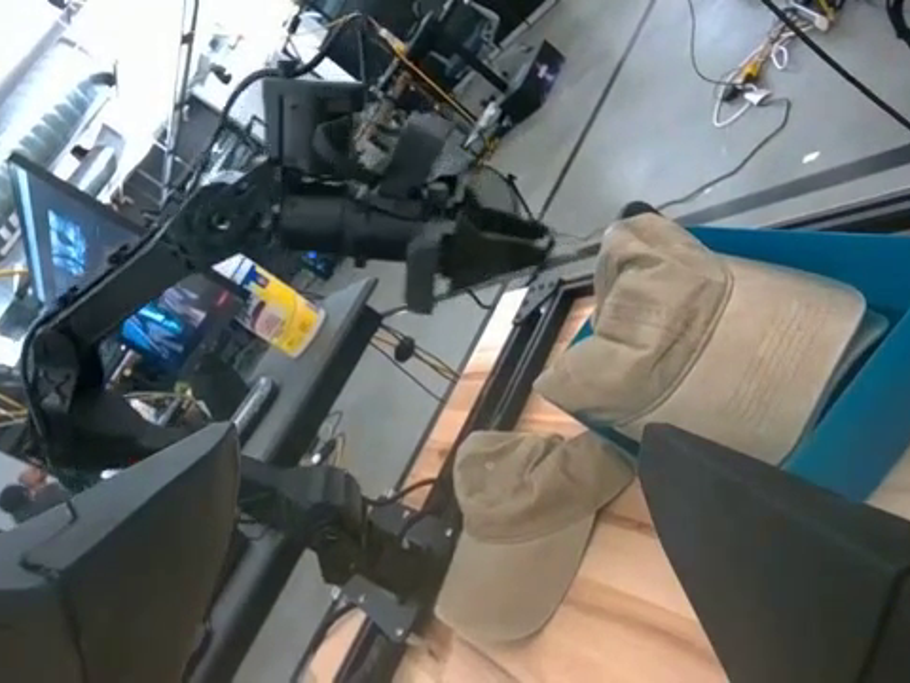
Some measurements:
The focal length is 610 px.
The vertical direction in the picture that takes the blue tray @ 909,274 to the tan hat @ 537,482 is down.
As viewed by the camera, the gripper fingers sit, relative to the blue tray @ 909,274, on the left.
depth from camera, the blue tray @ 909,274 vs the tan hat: closer
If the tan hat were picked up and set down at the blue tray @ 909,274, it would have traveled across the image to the right.
